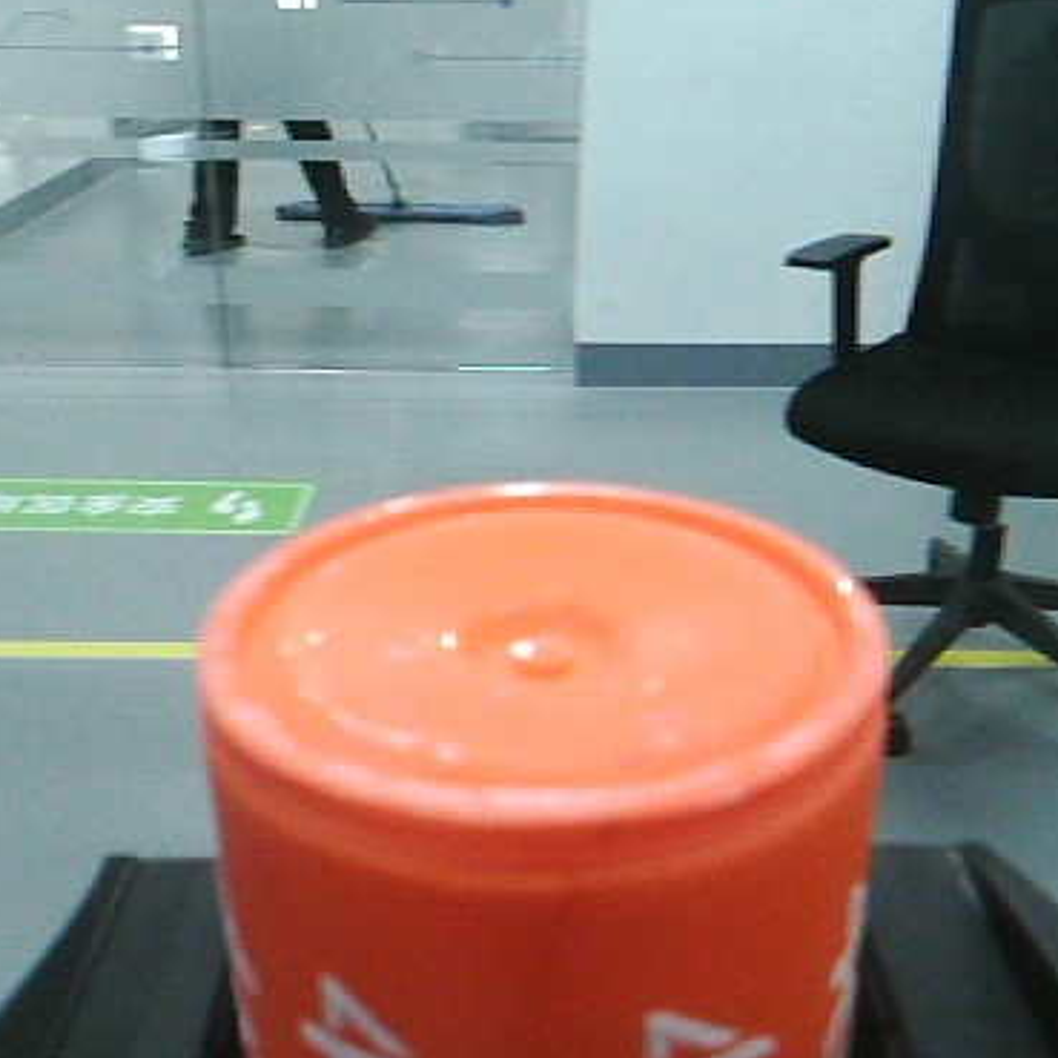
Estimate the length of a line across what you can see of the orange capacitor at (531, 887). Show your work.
Real size ≈ 3.9 cm
Opposite edges: (222, 887), (864, 887)
Size in the image = 864 - 222 = 642 px
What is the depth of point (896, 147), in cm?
336.4
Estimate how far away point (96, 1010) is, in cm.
8.9
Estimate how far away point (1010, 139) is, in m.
2.15
